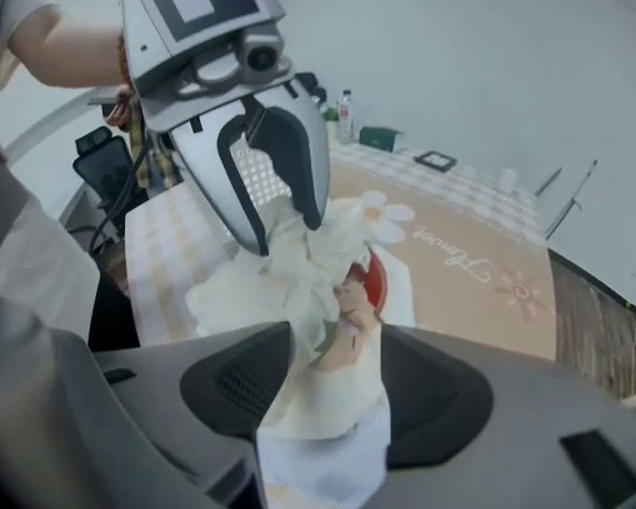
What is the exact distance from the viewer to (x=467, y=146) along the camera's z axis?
100.2cm

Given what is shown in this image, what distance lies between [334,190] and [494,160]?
1432 millimetres

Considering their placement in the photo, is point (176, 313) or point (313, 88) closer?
point (176, 313)

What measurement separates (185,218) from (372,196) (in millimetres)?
449

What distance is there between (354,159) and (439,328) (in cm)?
54.1

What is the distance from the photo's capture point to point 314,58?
128.1cm

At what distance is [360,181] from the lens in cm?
45.9

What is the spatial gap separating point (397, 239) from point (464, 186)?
0.33 meters

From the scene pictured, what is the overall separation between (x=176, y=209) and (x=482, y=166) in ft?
5.93

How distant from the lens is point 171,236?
362mm

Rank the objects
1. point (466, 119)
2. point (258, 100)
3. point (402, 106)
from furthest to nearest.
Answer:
1. point (402, 106)
2. point (466, 119)
3. point (258, 100)

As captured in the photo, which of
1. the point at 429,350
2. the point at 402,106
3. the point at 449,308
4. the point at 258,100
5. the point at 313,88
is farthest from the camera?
the point at 313,88

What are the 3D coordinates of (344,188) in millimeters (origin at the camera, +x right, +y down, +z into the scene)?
(64, -165, 445)

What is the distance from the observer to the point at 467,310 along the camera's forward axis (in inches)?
8.68

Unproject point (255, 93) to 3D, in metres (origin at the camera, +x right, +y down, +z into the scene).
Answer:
(-0.043, -0.100, 0.092)

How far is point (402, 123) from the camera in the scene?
123.7 cm

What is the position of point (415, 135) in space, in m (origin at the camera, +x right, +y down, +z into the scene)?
(0.803, -0.980, 1.238)

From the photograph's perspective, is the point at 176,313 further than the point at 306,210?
Yes

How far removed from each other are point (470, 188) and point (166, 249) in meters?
0.77

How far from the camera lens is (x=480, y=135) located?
2.895ft

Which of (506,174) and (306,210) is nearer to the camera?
(306,210)

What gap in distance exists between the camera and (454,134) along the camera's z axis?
1016mm

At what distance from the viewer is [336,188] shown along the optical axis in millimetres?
449
